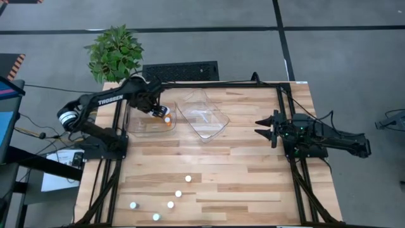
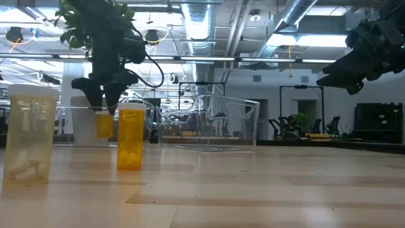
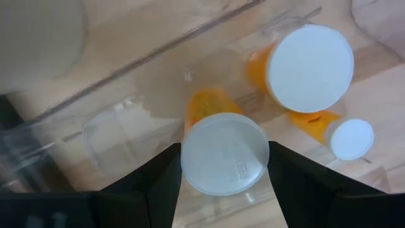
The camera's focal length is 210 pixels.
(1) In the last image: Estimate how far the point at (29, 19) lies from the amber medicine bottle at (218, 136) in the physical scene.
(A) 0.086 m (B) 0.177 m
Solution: (B) 0.177 m
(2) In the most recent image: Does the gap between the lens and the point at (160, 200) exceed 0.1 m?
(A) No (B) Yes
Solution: (A) No
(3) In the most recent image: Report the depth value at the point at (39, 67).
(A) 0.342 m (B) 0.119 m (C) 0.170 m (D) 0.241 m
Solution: (C) 0.170 m
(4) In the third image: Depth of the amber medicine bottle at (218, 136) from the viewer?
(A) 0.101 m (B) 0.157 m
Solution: (A) 0.101 m
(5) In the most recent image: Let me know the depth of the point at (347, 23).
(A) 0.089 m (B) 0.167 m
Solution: (B) 0.167 m
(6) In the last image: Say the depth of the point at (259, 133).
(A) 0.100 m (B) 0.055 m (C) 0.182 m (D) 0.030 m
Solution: (A) 0.100 m
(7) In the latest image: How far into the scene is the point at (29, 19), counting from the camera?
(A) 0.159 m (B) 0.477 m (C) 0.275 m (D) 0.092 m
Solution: (A) 0.159 m
